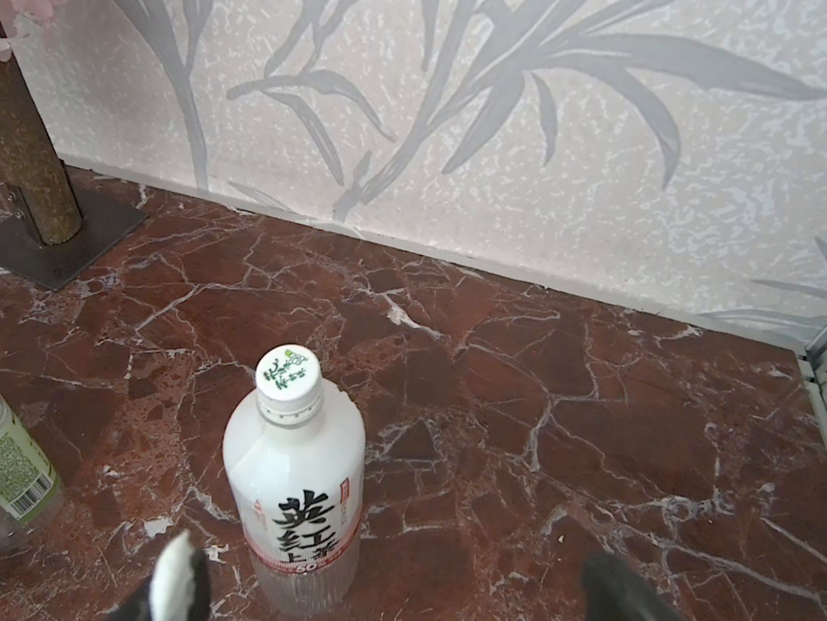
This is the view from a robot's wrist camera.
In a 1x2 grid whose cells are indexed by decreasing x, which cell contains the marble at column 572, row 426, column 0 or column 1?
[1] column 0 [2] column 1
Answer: 1
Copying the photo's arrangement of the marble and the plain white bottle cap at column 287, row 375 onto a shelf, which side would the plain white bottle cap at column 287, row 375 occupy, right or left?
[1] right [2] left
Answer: 2
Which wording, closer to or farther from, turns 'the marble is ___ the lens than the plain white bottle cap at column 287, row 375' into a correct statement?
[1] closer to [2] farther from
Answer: 2
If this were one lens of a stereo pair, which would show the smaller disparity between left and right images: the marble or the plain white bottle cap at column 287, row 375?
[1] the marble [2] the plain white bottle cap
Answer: 1
